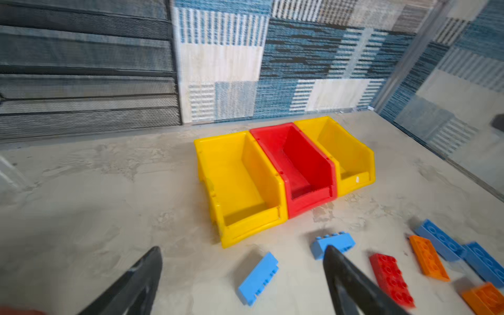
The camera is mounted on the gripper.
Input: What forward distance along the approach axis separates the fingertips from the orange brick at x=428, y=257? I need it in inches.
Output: 5.3 inches
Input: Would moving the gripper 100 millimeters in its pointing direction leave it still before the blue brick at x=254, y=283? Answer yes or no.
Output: no
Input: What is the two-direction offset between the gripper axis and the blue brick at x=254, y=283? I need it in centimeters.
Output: 1.5 centimeters to the right and 15.9 centimeters down
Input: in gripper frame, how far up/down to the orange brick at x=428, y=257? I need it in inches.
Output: 8.1 inches down
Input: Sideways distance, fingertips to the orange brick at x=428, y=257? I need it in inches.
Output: 12.8 inches to the right
